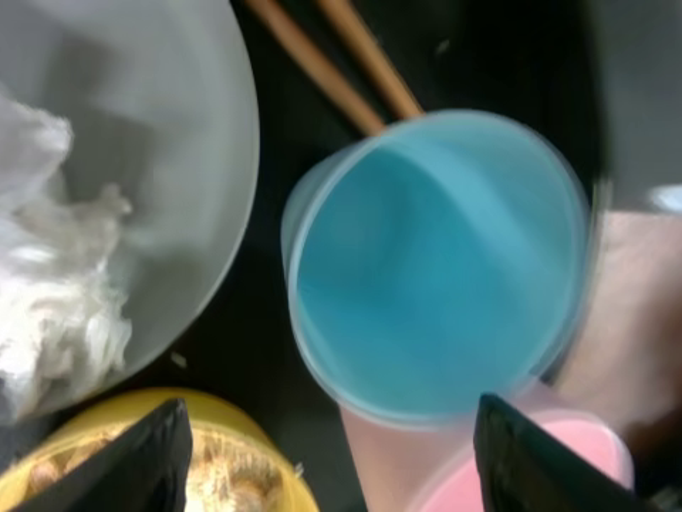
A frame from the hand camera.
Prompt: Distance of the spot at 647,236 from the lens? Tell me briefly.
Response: Estimated at 25.2 centimeters.

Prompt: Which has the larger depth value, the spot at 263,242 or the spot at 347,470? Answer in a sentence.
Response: The more distant is the spot at 347,470.

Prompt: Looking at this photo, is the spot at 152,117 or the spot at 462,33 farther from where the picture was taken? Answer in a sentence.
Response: The spot at 462,33 is deeper.

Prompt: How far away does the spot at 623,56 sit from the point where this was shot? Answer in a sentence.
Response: It's about 17.7 centimeters away.

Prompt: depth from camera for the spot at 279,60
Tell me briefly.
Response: Estimated at 17.8 centimeters.

